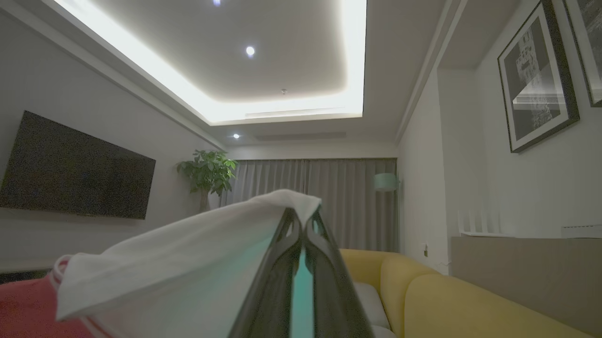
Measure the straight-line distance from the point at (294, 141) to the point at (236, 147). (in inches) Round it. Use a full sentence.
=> The estimated distance from the point at (236, 147) to the point at (294, 141) is 43 inches.
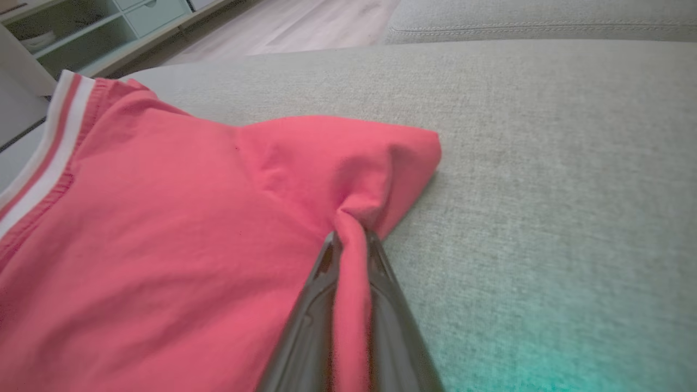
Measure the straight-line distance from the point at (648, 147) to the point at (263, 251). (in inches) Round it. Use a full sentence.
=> The estimated distance from the point at (263, 251) to the point at (648, 147) is 6 inches.
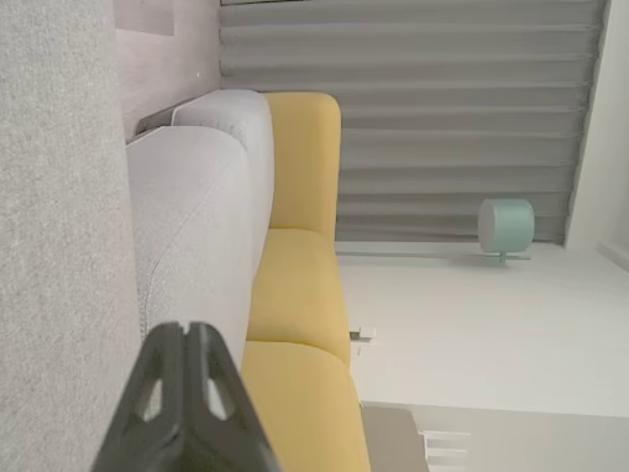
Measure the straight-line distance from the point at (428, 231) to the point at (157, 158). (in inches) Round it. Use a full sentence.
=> The estimated distance from the point at (157, 158) to the point at (428, 231) is 118 inches.
